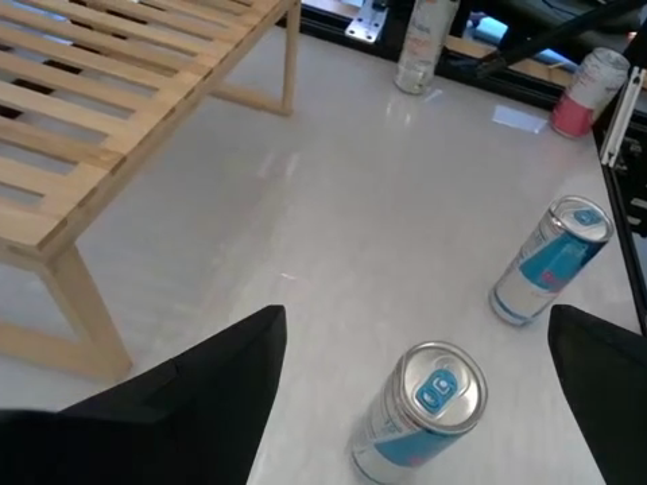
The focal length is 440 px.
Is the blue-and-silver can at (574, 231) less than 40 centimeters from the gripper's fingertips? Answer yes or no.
Yes.
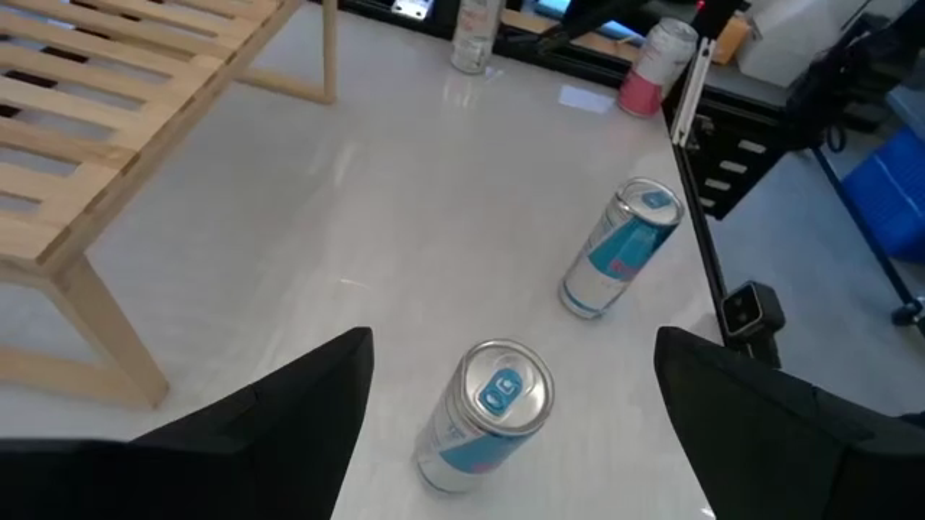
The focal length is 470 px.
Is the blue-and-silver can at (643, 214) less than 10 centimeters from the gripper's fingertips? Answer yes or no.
No.
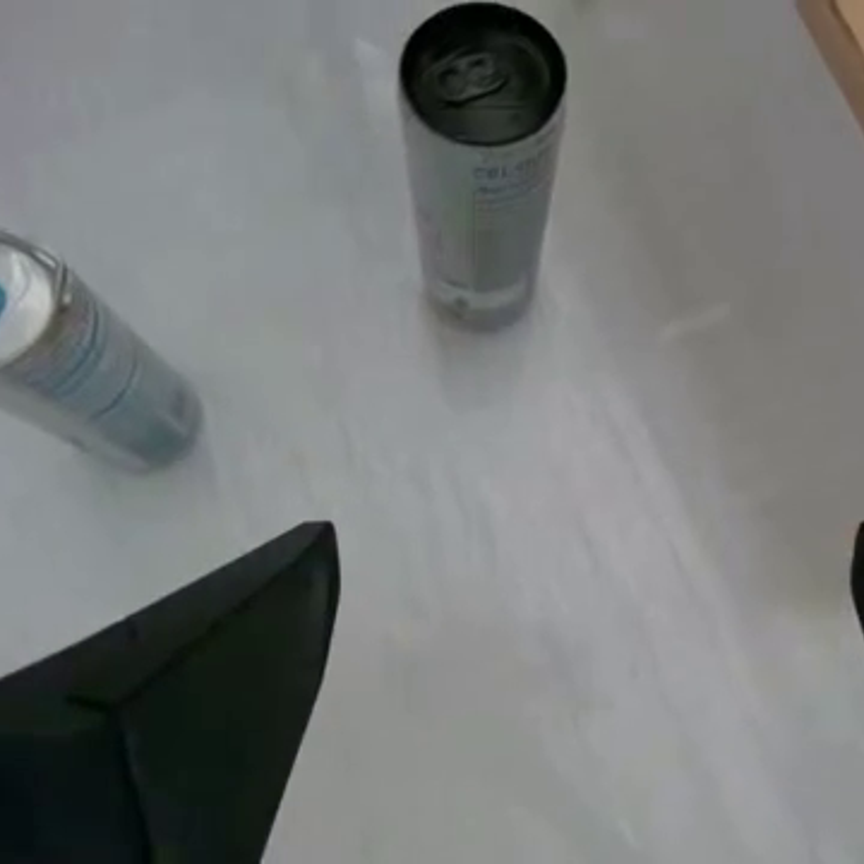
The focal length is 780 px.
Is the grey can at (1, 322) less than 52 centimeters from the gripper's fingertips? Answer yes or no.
Yes.
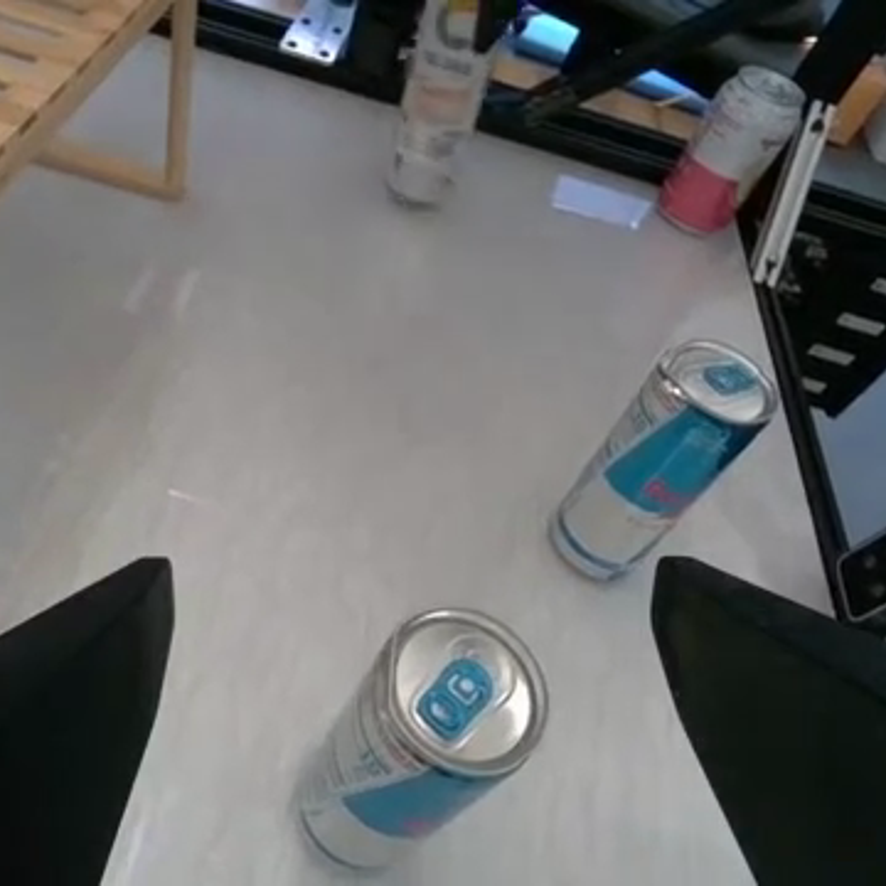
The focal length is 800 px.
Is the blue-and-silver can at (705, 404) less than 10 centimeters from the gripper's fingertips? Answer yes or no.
No.
